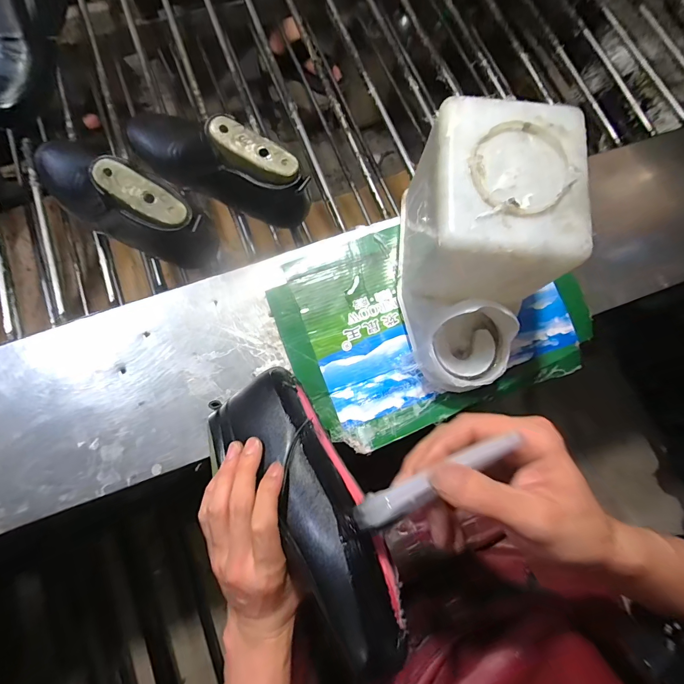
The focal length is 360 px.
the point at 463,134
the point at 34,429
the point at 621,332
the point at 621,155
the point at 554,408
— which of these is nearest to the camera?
the point at 463,134

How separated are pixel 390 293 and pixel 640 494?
124.1 cm

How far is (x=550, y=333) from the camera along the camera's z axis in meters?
0.456

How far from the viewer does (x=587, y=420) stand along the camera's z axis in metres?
1.243

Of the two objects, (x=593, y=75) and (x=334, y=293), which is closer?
(x=334, y=293)

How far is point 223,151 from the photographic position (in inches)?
16.64

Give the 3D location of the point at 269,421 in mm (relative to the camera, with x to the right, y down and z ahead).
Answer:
(-67, 74, 339)

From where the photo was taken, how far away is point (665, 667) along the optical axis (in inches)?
10.06

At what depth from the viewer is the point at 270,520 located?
0.915 feet

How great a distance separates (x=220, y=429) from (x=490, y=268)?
301 millimetres

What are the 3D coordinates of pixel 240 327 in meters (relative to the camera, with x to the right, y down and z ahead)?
(-0.125, -0.018, 0.447)

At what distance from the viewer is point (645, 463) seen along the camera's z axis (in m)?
1.179

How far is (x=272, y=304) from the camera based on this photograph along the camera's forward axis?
448 mm

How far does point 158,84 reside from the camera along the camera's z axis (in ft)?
2.931

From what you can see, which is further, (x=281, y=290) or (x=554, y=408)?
(x=554, y=408)

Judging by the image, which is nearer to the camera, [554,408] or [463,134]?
[463,134]

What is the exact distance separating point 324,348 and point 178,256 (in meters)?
0.242

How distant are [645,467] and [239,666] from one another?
1.400 meters

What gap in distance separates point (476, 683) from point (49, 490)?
1.547ft

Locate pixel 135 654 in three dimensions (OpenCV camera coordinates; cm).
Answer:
(-39.3, 59.5, 69.3)

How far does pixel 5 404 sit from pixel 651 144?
1.274 metres

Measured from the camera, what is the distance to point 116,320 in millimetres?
452

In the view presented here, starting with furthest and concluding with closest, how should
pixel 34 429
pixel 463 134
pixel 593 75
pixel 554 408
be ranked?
pixel 554 408, pixel 593 75, pixel 34 429, pixel 463 134
